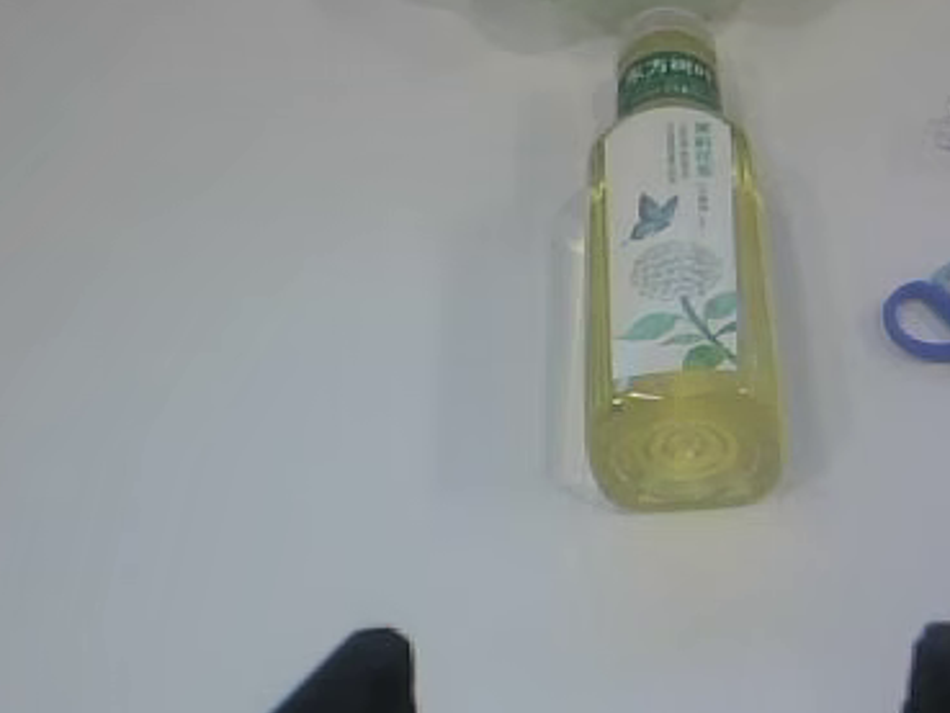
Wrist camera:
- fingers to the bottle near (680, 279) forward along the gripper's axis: 27.4 centimeters
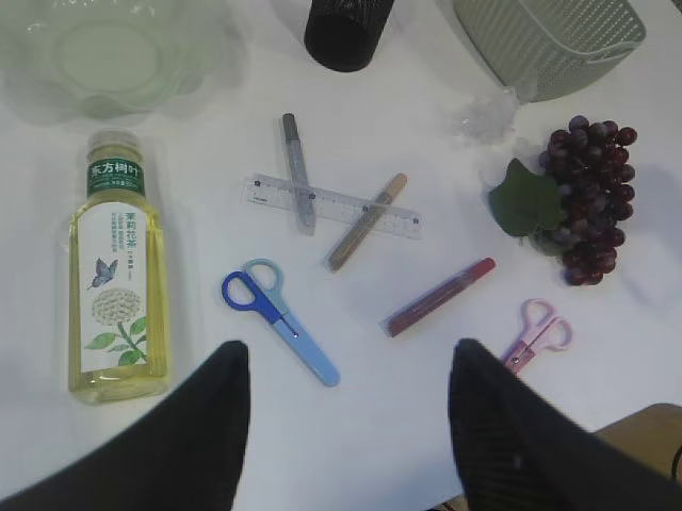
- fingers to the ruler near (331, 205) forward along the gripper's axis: 35.4 centimeters
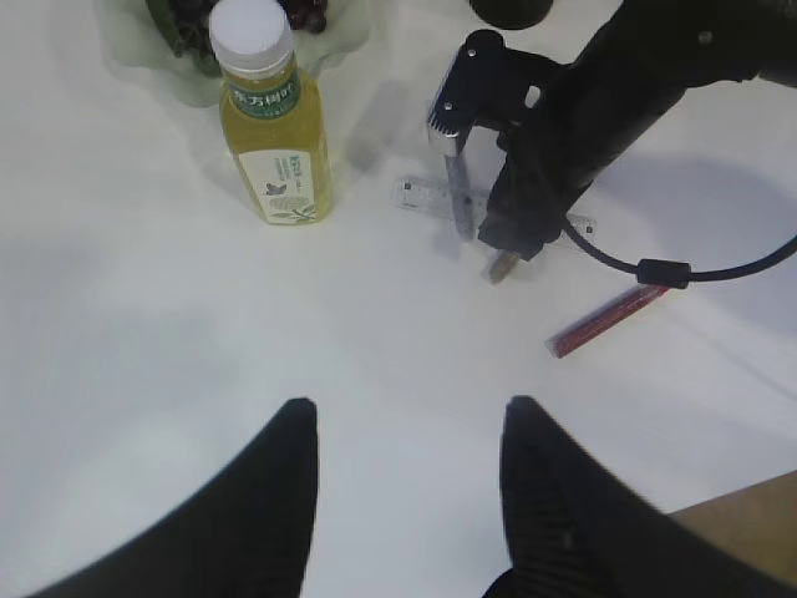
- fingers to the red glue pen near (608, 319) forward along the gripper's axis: 33.1 centimeters
